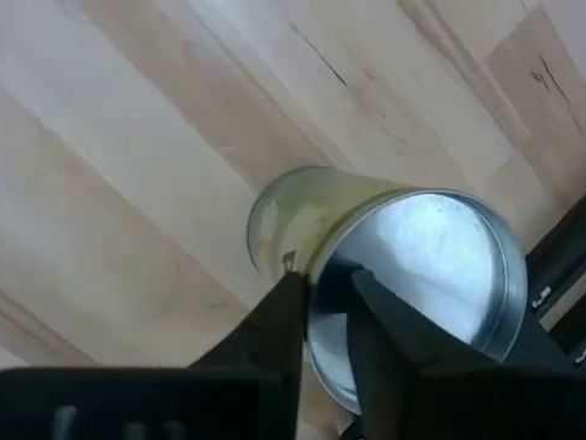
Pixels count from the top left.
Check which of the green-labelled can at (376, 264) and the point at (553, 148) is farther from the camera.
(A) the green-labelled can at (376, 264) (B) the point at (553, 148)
B
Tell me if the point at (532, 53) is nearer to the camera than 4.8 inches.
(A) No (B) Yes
A
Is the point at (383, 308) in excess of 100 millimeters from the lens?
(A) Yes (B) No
B
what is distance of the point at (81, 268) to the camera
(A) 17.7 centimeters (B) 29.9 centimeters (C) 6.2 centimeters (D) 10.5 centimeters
A
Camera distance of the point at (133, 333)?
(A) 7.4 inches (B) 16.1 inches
A
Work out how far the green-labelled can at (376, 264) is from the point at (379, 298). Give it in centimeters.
2.0 centimeters
